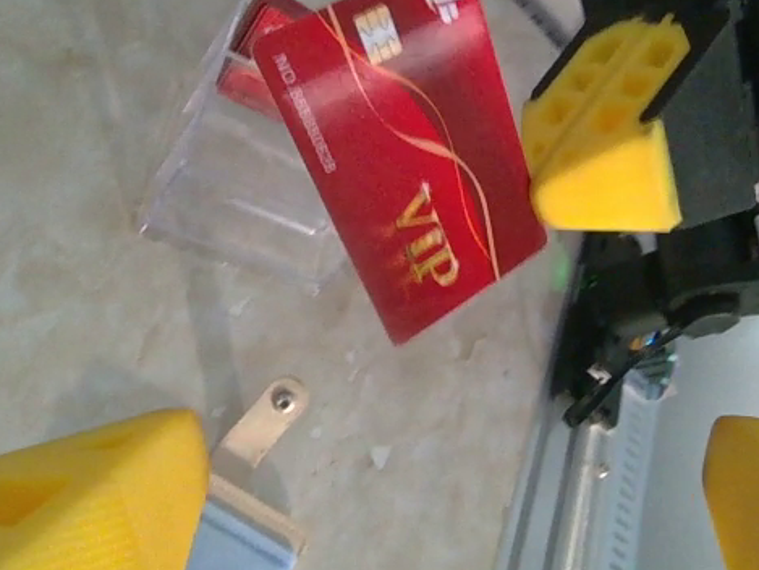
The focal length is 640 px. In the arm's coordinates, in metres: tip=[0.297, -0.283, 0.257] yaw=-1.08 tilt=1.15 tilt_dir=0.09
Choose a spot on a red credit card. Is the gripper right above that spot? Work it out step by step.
Red credit card: pixel (387, 88)
Going straight down, the gripper lands at: (51, 536)
Offset right in the image: about -0.004 m
Offset up in the image: about 0.082 m
Image right, in the arm's axes = (cos(yaw), sin(yaw)) = (cos(-1.08), sin(-1.08)) = (0.471, -0.882)
Image up, in the arm's axes = (-sin(yaw), cos(yaw)) = (0.882, 0.471)
Move = offset right * image right + offset up * image up = -0.004 * (0.471, -0.882) + 0.082 * (0.882, 0.471) = (0.070, 0.042) m
Target = tip + move = (0.297, -0.283) + (0.070, 0.042) = (0.367, -0.241) m
Distance to move = sqrt(0.070^2 + 0.042^2) = 0.082 m
Lined up (within 0.02 m)? 0.082 >= 0.02, so no
